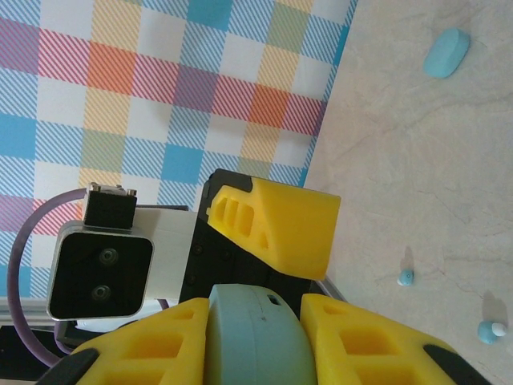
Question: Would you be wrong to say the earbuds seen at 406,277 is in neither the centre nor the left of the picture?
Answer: no

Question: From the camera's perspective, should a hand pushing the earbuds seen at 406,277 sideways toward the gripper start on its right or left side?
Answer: right

